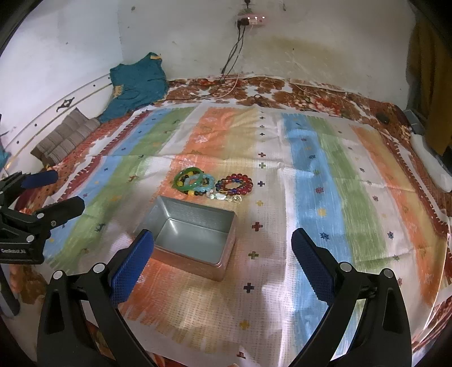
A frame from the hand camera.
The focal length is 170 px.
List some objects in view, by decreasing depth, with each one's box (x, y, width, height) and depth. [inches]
1. green bangle: [173, 167, 30, 25]; 16.4 in
2. red beaded bracelet: [215, 173, 38, 23]; 14.7 in
3. light blue bracelet: [184, 173, 31, 19]; 14.5 in
4. metal loaf pan: [135, 196, 102, 85]; 11.4 in

